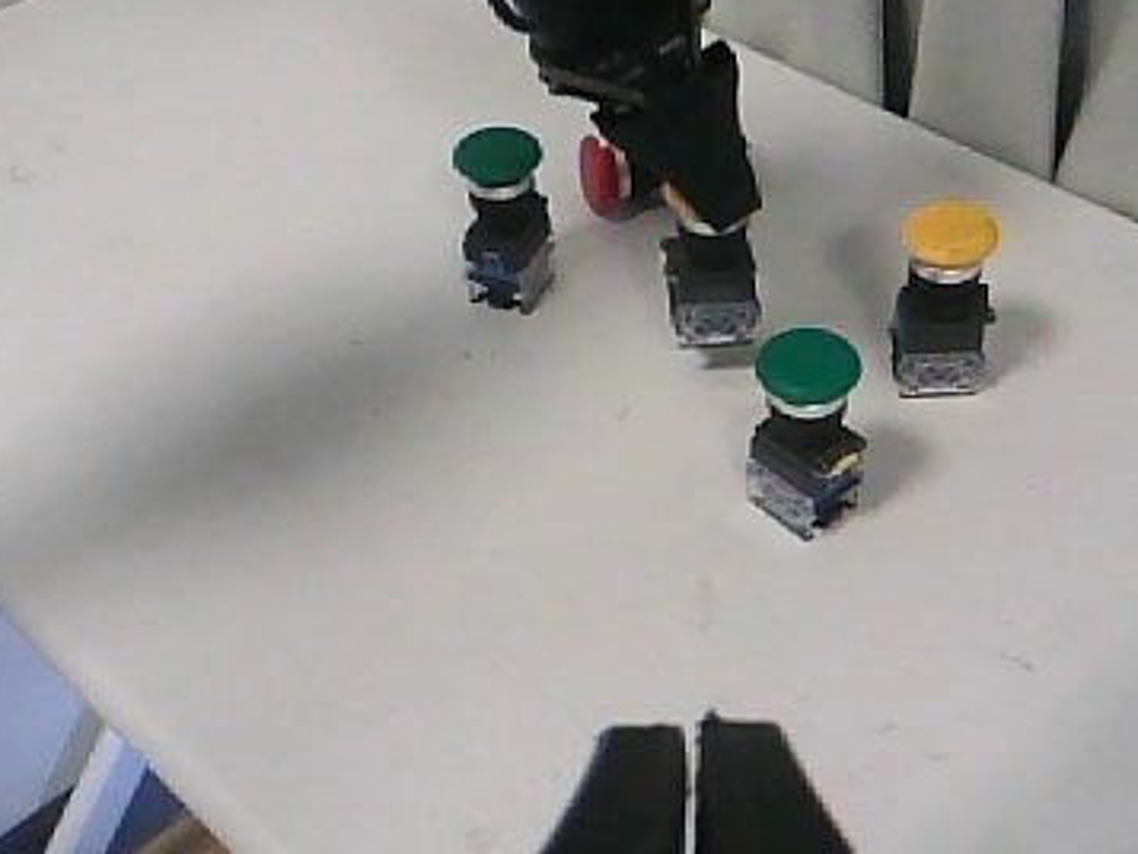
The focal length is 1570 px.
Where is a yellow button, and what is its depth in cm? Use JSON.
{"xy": [954, 234], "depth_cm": 61.8}
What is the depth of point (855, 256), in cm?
73.6
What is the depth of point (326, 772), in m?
0.540
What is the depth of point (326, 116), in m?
0.827
